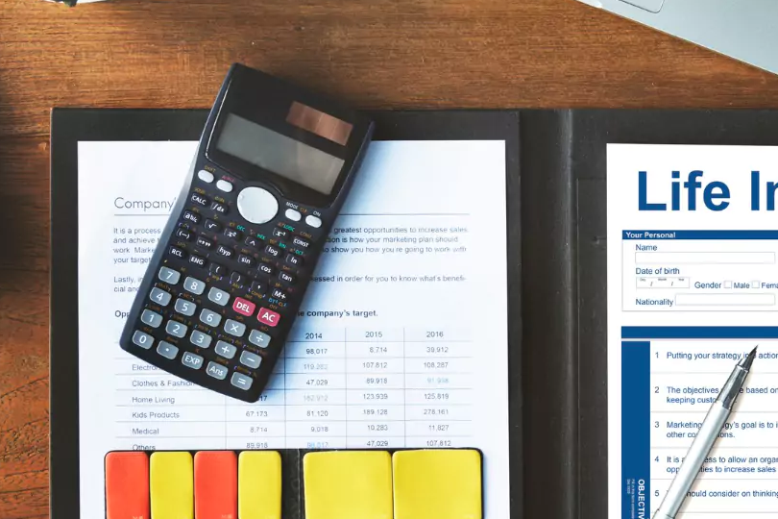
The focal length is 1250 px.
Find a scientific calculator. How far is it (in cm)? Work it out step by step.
Pixel: (244, 234)
Endpoints: (186, 378), (304, 93)
Apparent span = sqrt((304 - 186)^2 + (378 - 93)^2) = 308 px
True span: about 14.9 cm
Depth = focal length * true span / apparent span = 1250 * 14.9 / 308 = 60.5 cm
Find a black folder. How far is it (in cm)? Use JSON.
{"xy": [547, 470], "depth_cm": 61.9}
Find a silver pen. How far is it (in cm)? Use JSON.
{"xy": [678, 492], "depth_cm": 61.0}
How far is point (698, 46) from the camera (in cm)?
61.6
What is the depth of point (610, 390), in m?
0.616
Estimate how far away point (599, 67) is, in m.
0.618
